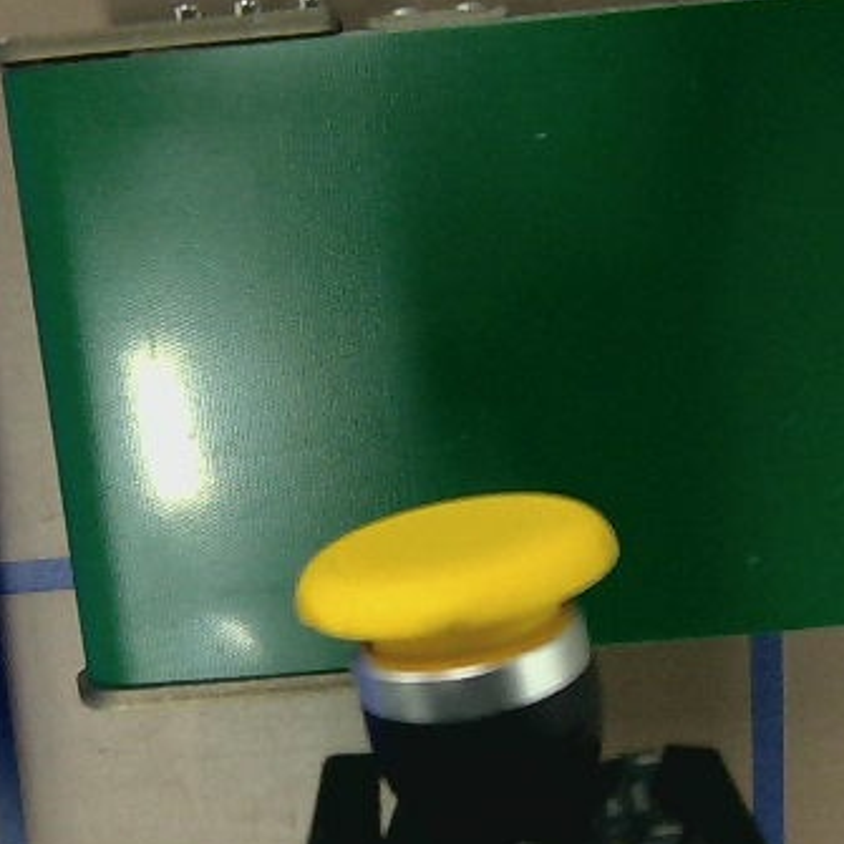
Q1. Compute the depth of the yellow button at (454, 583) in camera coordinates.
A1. The camera is 149 millimetres from the yellow button at (454, 583).

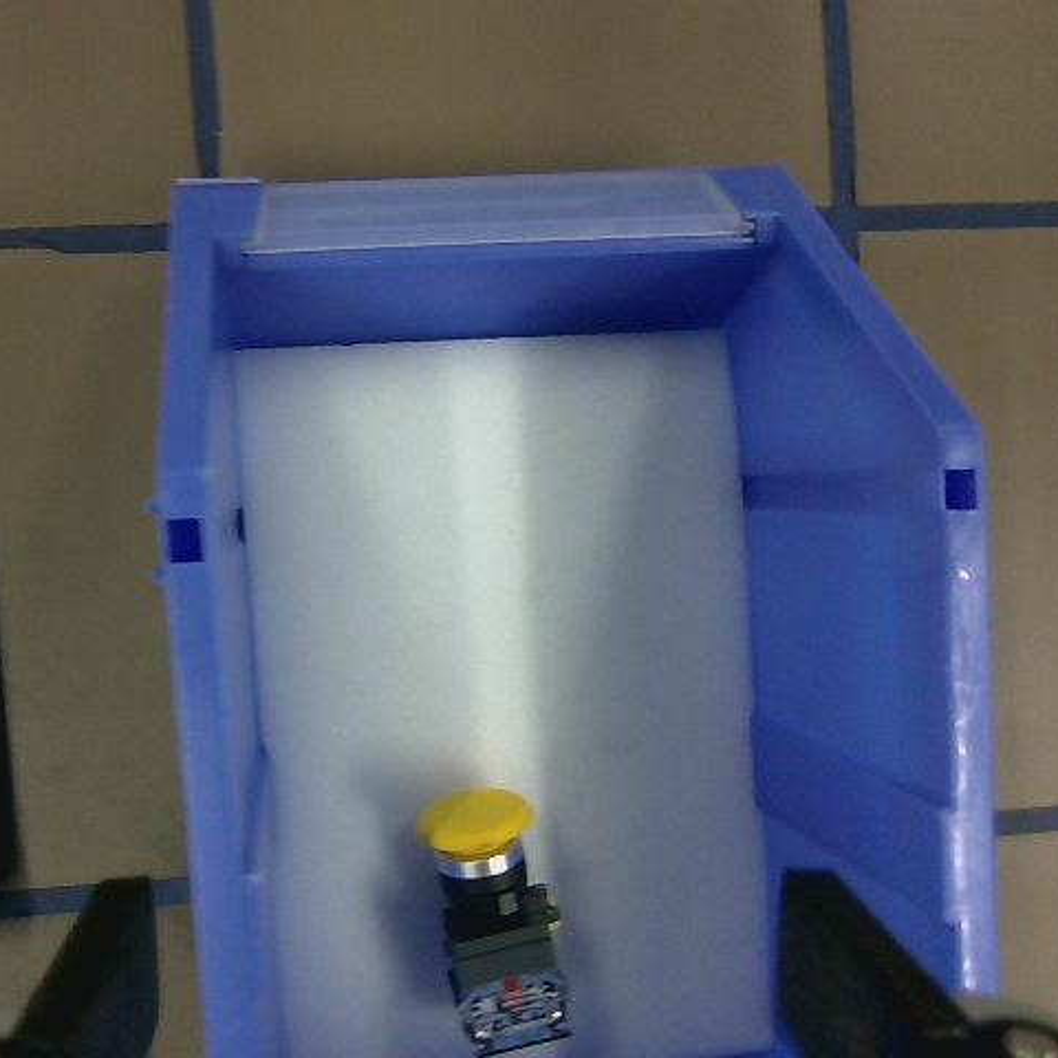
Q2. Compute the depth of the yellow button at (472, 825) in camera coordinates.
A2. The camera is 329 millimetres from the yellow button at (472, 825).

